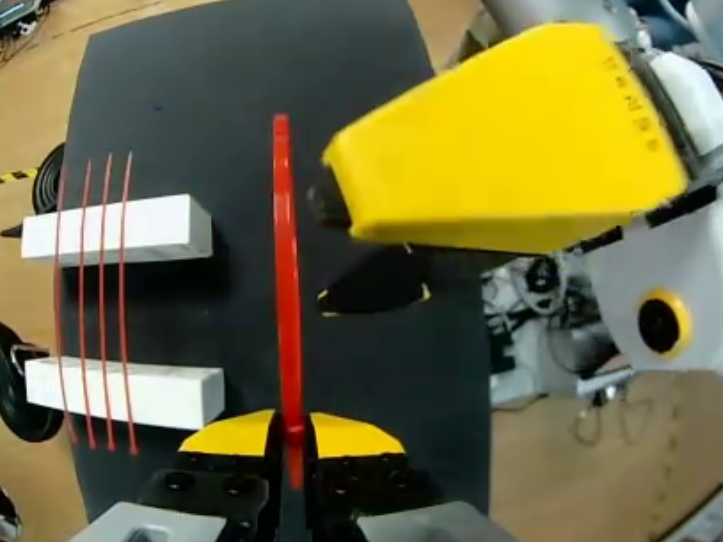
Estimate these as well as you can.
Query: Tell me which of the point at [519, 283] and the point at [331, 374] is more distant from the lens.
Result: the point at [519, 283]
Query: Range to the point at [180, 420] in centimeters?
Result: 38.1 cm
Query: Between the point at [143, 255] and the point at [13, 286], what's the distance in centimeters?
Result: 142.6 cm
Query: What depth would a depth sensor at the camera report for the point at [96, 223] in centimeters?
Result: 39.7 cm
